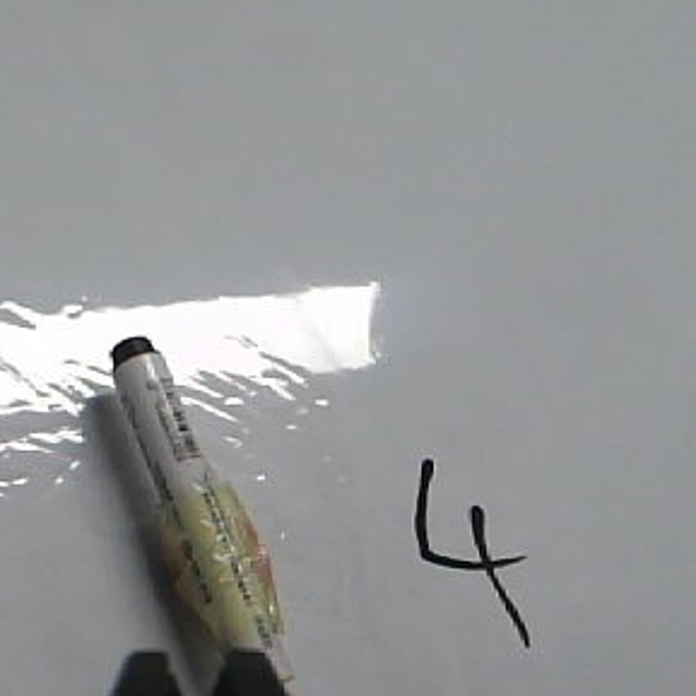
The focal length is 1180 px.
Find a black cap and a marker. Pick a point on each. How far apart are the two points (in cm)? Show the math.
Black cap: pixel (138, 345), depth ≈ 33.9 cm
Marker: pixel (213, 550), depth ≈ 32.2 cm
Gap in the image plane ≈ 6.0 cm
Depth gap = 33.9 - 32.2 = 1.7 cm
Total distance = √(gap in the image plane² + depth gap²) = √(6.0² + 1.7²) = 6.2 cm
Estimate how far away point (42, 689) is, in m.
0.317
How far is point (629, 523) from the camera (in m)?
0.396
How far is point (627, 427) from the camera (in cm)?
41.1
